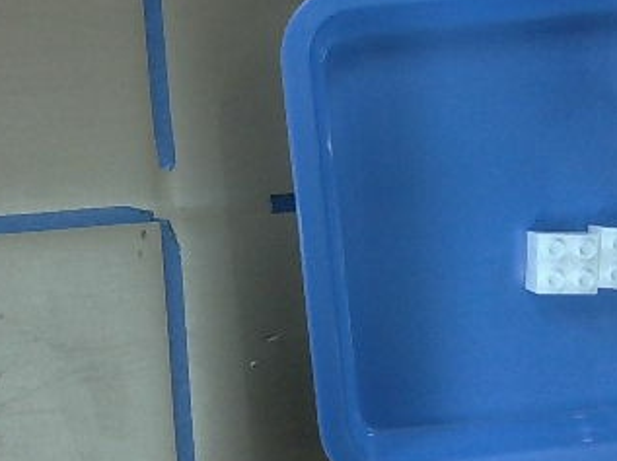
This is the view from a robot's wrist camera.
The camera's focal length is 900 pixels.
**How far is the block seen at x=563, y=259 from where the picture was taken?**
I'd estimate 47.7 centimeters.

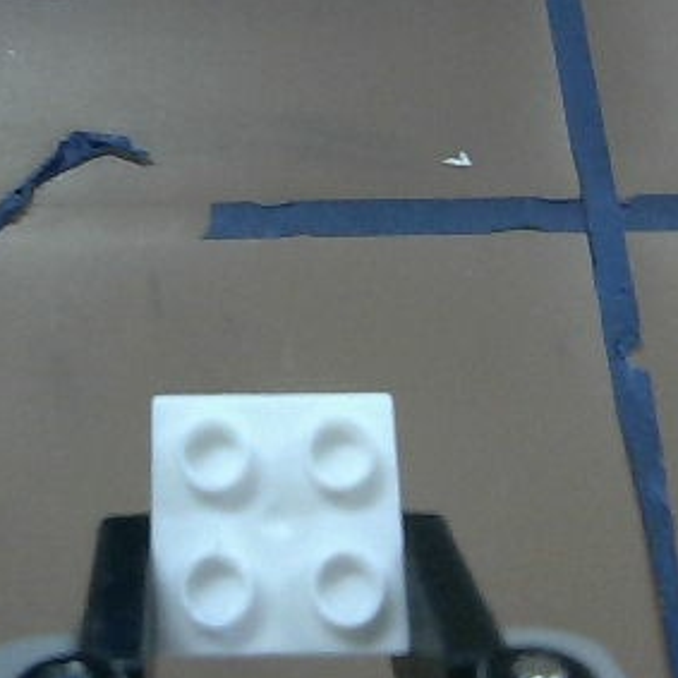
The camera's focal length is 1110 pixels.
**How far is the block seen at x=276, y=501 from where the picture was taken?**
I'd estimate 14.7 centimeters.

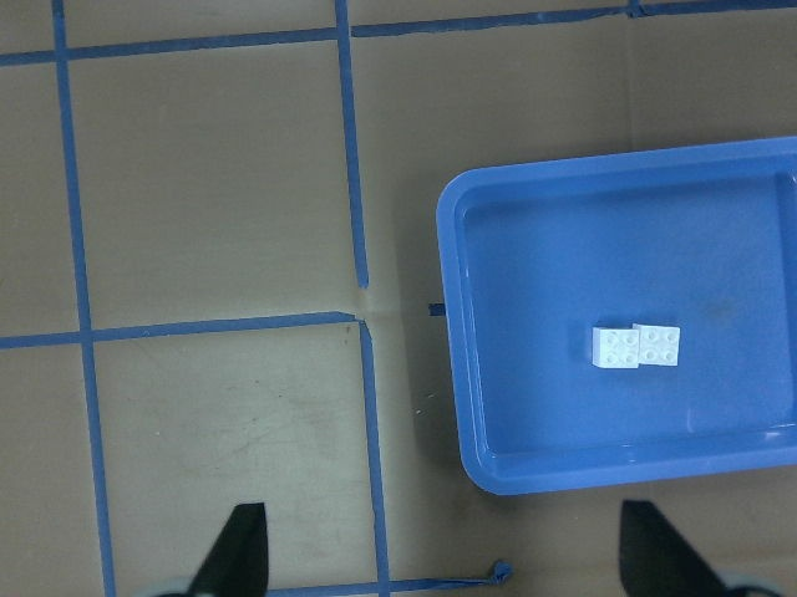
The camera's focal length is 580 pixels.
**How far is the block seen at x=615, y=347 from where the picture was taken?**
I'd estimate 47.8 centimeters.

